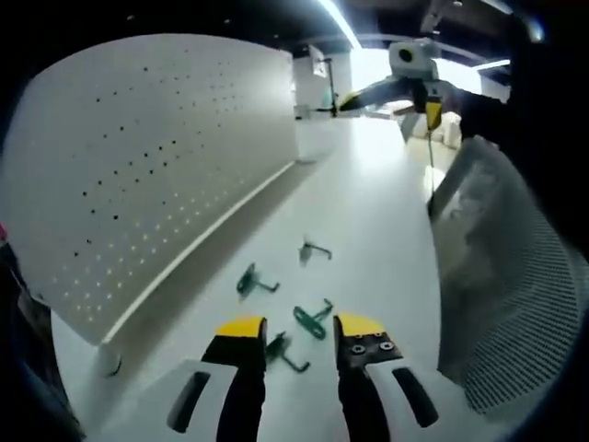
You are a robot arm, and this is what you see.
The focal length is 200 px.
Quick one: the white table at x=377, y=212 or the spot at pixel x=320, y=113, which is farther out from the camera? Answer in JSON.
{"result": "spot at pixel x=320, y=113"}

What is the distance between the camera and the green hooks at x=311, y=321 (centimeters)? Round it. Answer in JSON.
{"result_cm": 17}

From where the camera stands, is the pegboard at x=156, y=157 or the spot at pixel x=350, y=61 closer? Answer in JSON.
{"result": "pegboard at x=156, y=157"}

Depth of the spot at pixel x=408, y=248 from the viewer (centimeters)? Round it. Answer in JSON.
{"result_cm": 26}

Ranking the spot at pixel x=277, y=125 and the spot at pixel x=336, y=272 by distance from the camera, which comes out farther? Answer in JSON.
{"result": "spot at pixel x=277, y=125"}

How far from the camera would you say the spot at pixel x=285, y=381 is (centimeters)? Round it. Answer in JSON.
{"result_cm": 14}

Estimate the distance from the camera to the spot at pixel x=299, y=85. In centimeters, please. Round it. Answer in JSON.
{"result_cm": 407}

